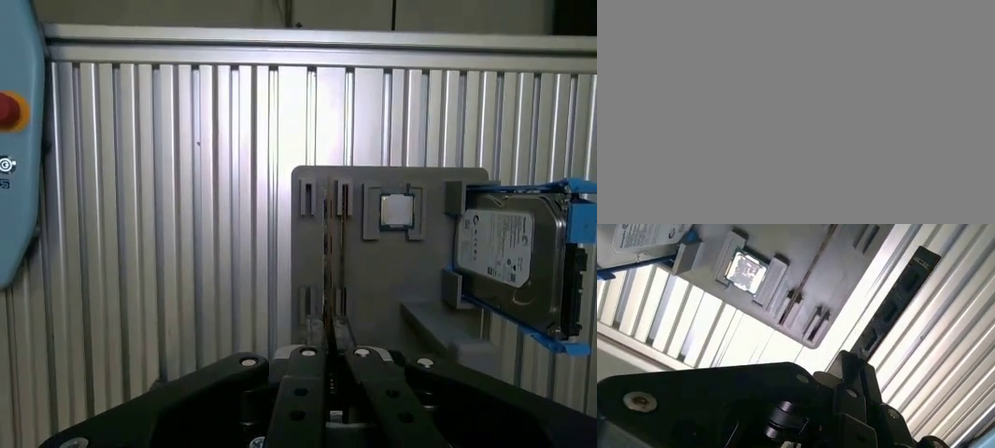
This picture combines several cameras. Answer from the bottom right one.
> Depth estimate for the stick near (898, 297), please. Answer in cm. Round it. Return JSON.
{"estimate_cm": 14}
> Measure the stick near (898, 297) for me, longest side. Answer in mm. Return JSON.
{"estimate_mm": 55}
